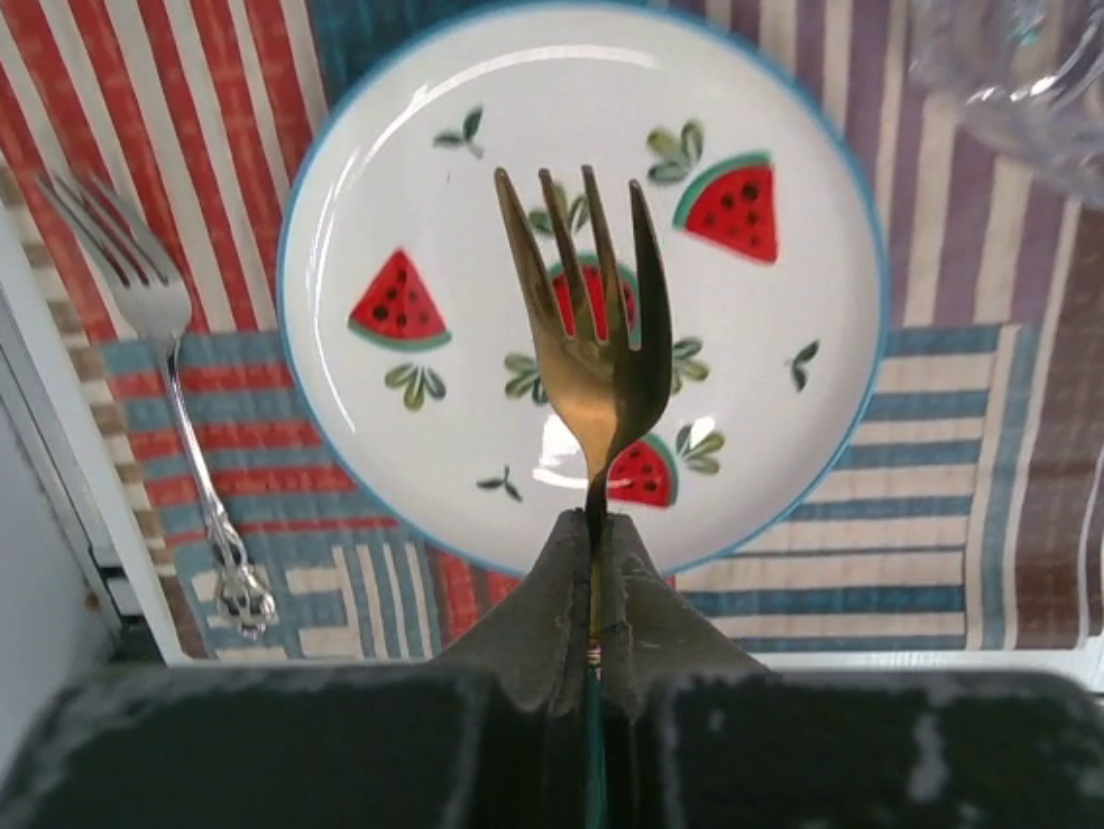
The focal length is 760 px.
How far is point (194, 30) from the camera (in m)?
0.236
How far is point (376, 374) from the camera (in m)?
0.278
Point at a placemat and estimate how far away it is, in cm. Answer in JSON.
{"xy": [183, 86], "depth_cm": 24.4}
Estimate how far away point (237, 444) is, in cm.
30.4
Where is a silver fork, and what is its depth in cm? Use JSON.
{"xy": [144, 277], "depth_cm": 27.0}
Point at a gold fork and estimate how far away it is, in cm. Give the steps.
Location: (609, 386)
Endpoints: (556, 410), (670, 387)
Size in pixels = √((670 − 556)² + (410 − 387)²) = 116 px
Real size ≈ 2.1 cm
Distance = focal length × real size ÷ size in pixels = 760 × 2.1 ÷ 116 = 13.8 cm
